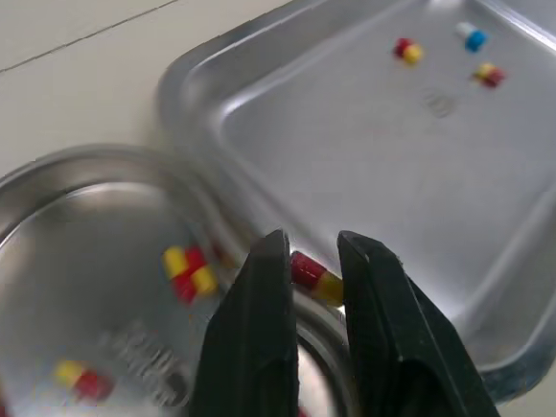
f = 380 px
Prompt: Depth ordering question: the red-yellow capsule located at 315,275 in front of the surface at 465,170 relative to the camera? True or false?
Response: true

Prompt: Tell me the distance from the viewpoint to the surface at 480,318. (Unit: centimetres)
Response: 15.5

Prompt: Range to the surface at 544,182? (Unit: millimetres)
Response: 203

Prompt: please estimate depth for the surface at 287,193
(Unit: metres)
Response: 0.173

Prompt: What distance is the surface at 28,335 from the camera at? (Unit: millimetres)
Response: 126

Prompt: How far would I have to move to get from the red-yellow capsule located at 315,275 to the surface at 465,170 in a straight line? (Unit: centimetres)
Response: 14.0

